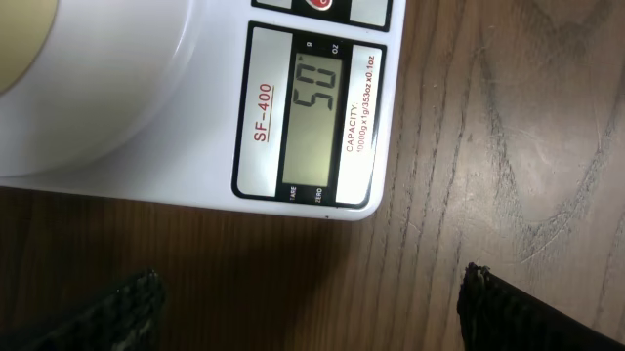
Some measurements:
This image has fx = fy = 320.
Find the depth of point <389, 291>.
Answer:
152 millimetres.
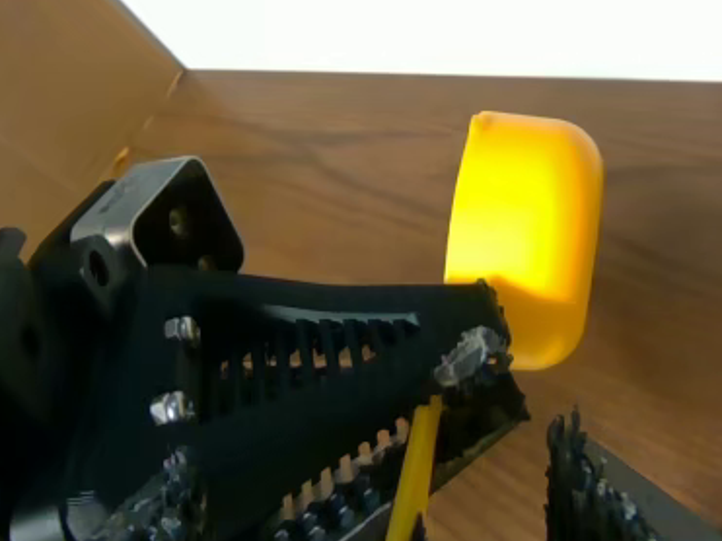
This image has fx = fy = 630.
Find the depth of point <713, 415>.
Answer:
326 millimetres.
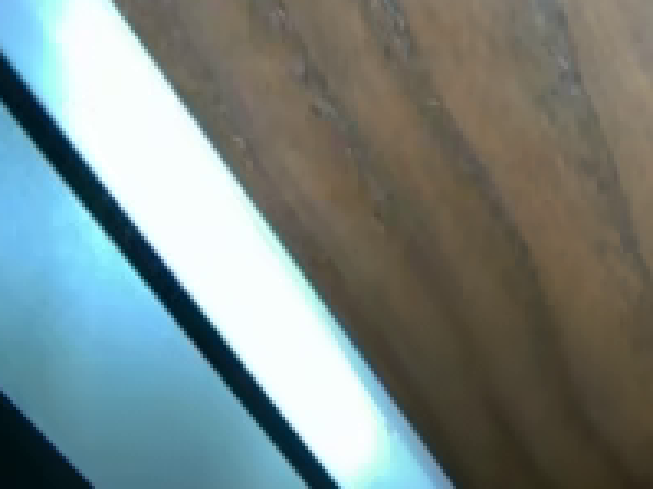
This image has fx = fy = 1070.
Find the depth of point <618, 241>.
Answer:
106 millimetres.
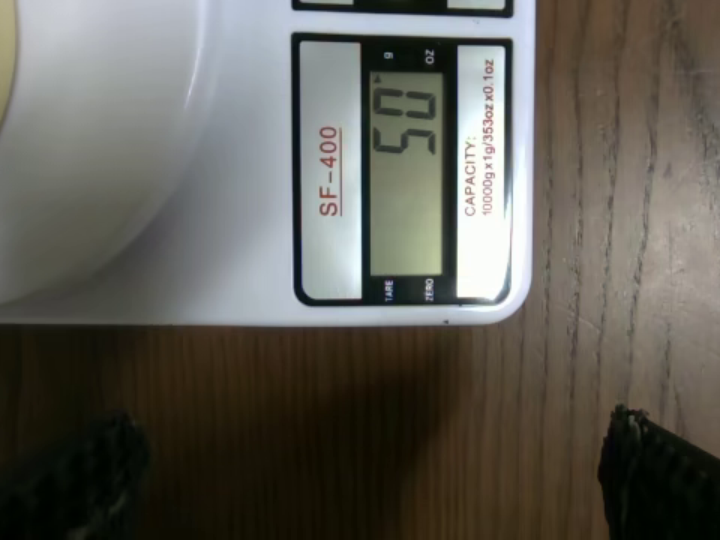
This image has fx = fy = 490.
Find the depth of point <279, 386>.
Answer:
151 millimetres.
